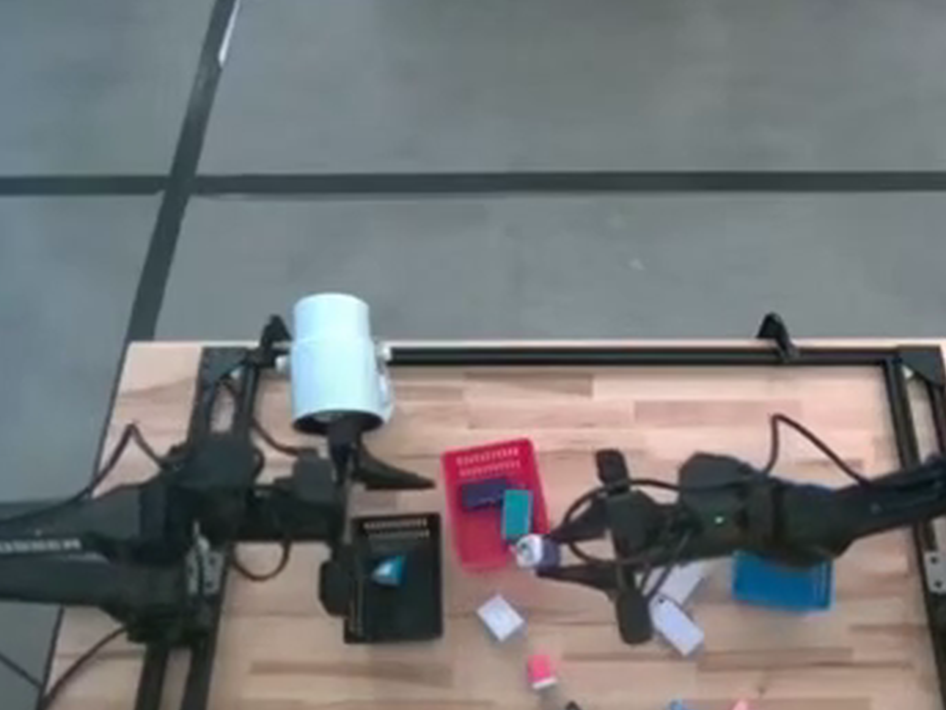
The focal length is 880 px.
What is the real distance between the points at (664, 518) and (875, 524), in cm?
18.9
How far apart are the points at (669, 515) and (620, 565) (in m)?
0.069
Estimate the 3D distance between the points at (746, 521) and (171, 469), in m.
0.499
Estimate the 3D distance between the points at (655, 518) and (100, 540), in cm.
49.4
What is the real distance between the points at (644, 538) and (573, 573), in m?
0.099
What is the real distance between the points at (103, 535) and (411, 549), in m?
0.265
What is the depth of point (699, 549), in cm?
82.9
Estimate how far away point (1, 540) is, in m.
0.734
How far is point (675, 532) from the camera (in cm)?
82.6
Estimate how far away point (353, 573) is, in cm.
78.7
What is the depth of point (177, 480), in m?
0.718
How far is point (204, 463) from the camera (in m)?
0.725
